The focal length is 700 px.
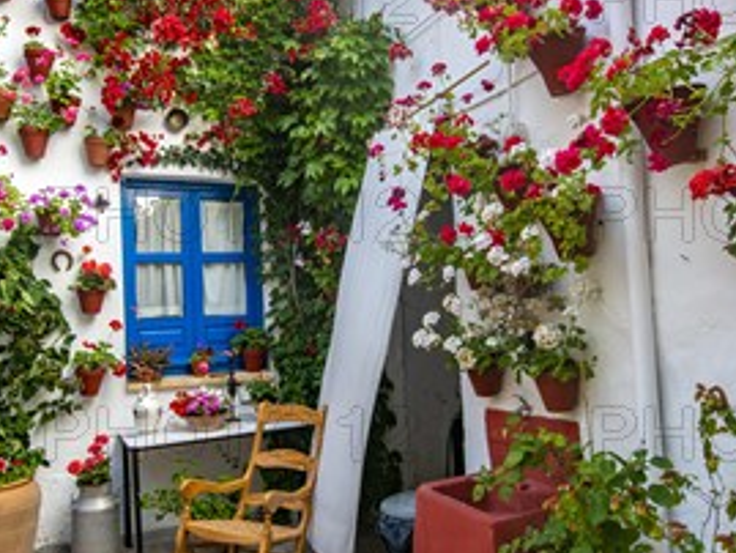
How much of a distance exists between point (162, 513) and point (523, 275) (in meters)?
2.73

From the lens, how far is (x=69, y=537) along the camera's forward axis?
405cm

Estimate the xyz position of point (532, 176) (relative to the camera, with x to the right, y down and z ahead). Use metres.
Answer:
(0.59, -0.37, 2.64)

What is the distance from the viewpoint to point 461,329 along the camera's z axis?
123 inches

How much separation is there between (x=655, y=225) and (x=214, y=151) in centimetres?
301

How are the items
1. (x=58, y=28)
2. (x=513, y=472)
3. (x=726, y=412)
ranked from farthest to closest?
1. (x=58, y=28)
2. (x=513, y=472)
3. (x=726, y=412)

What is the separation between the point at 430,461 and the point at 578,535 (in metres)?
2.90

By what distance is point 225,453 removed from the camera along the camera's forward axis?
14.9 ft

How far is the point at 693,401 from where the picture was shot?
2439 mm

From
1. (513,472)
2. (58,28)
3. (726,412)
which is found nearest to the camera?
(726,412)

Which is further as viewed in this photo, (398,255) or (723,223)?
(398,255)

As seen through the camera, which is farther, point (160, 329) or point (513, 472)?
point (160, 329)

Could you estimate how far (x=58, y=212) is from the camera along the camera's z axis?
403cm

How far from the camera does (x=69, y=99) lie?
4195 mm

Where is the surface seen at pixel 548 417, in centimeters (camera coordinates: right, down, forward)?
(73, 58, 295)

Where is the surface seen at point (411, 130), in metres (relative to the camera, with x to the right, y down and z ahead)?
(0.20, -0.71, 3.46)

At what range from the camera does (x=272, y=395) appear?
15.0 feet

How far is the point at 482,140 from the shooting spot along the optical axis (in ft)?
9.93

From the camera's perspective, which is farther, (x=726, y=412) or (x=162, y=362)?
(x=162, y=362)

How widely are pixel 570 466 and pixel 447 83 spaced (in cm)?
205

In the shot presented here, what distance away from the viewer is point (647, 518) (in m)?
2.12

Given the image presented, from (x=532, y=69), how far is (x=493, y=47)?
0.61ft

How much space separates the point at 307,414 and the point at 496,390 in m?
1.11
